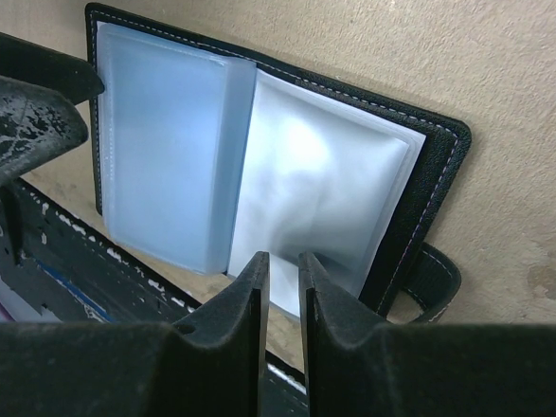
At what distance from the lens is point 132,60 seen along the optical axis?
0.147 m

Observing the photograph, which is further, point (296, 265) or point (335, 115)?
point (296, 265)

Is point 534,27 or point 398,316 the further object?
point 398,316

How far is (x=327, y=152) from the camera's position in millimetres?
125

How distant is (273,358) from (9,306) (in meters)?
0.325

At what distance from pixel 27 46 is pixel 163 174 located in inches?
2.55

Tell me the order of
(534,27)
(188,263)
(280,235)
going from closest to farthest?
1. (534,27)
2. (280,235)
3. (188,263)

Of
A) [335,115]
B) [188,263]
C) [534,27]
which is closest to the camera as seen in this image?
[534,27]

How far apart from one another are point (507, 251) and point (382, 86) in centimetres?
6.4

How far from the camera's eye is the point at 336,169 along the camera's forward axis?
0.125m

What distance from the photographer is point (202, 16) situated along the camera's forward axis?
0.144 metres

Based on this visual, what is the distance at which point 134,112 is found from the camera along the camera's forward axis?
154mm

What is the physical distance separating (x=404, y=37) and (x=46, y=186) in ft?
0.824

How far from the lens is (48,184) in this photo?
257 mm

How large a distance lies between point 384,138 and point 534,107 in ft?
0.130

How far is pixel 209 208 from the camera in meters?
0.154

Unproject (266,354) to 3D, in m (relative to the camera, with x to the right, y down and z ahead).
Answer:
(-0.006, 0.076, 0.191)

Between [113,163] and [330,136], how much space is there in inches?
4.03

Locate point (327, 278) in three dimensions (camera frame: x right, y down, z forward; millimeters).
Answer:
(15, 21, 112)

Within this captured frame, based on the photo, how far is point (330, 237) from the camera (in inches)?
5.35

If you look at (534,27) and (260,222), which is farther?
(260,222)

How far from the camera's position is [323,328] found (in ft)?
0.243

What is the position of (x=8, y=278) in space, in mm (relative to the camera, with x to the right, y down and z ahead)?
(-249, 65, 345)
